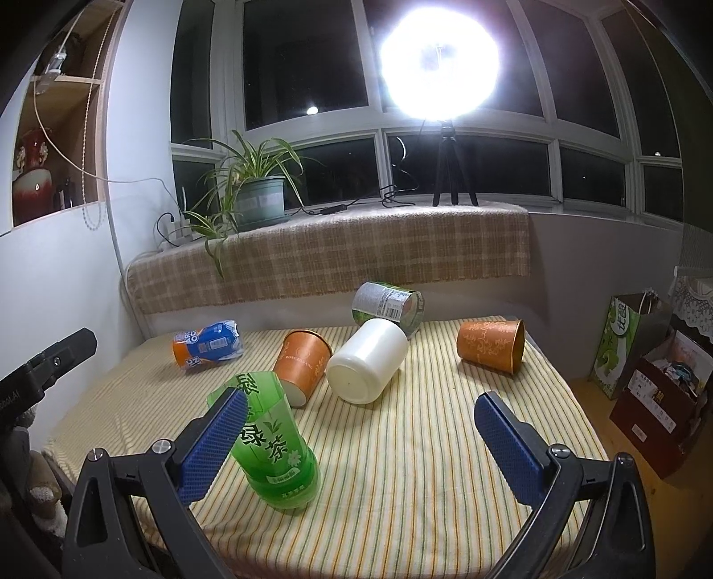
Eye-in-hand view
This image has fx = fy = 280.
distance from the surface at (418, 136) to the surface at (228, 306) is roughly 1051mm
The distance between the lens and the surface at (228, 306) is 530mm.
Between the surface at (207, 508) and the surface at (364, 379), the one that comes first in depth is the surface at (207, 508).
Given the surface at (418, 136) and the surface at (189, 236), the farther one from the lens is the surface at (418, 136).
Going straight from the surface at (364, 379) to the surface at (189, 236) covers 734mm.
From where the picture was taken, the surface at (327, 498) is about 202mm away.
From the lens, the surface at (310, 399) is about 329mm away.
